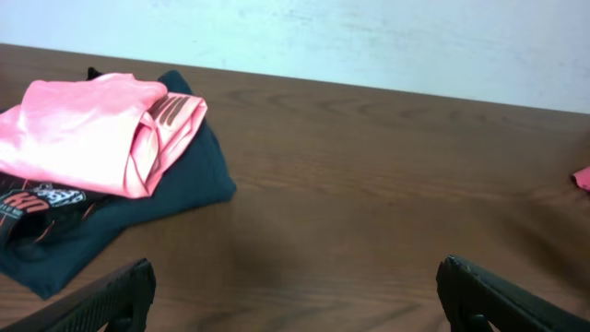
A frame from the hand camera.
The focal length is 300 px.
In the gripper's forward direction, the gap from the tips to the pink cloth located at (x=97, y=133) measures 0.238 meters.
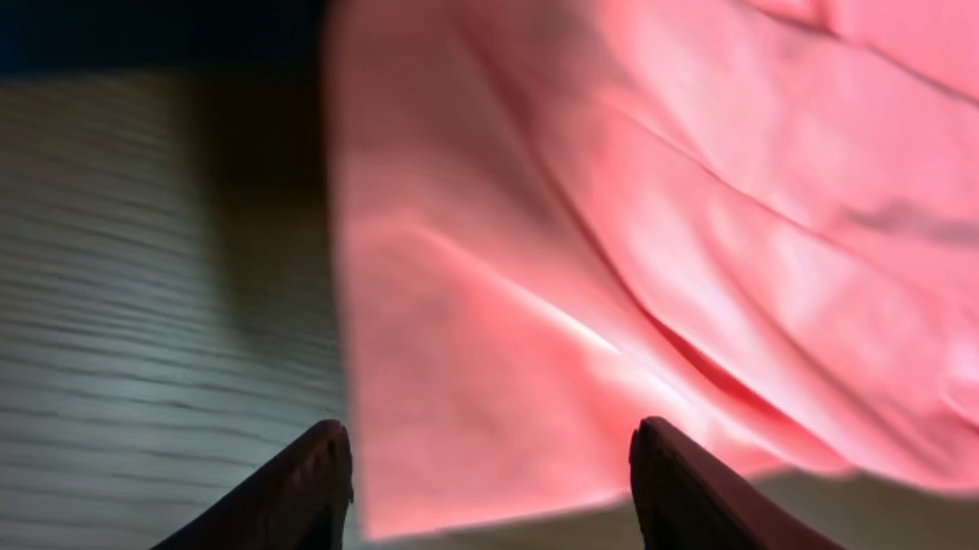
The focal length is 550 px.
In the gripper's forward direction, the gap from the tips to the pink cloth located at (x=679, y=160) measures 0.105 meters.
